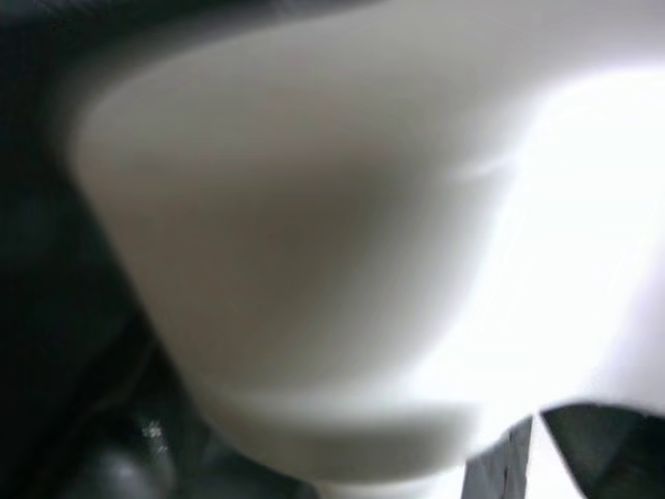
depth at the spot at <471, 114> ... 3.7in
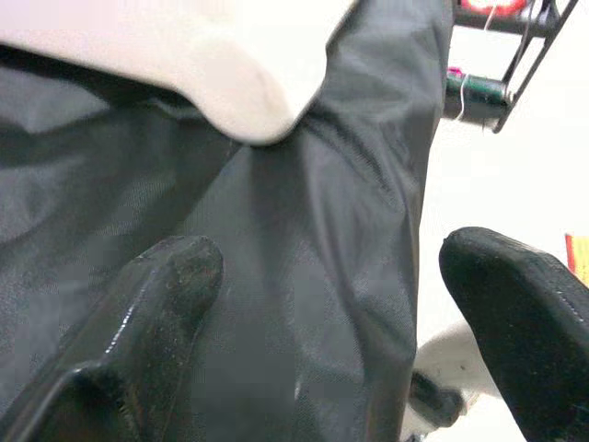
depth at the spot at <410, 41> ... 8.4in
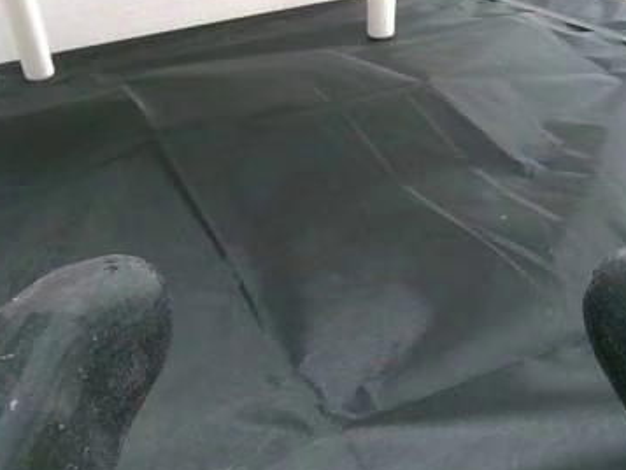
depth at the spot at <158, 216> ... 16.9in
